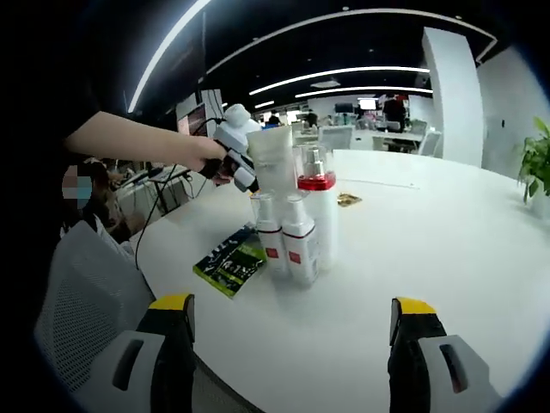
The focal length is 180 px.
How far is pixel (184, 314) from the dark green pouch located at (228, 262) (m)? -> 0.209 m.
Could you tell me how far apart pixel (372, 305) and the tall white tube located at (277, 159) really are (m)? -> 0.202 m.
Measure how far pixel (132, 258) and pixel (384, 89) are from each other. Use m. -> 6.314 m.
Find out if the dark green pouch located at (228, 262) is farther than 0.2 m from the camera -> Yep.
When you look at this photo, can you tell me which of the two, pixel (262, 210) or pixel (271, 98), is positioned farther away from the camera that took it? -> Pixel (271, 98).
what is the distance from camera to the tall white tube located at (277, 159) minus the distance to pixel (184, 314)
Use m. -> 0.123 m.
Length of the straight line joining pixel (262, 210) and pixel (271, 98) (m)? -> 5.735 m.
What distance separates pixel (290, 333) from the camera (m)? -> 0.163 m.
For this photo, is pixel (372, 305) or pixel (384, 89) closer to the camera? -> Pixel (372, 305).
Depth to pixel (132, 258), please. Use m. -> 0.328 m.
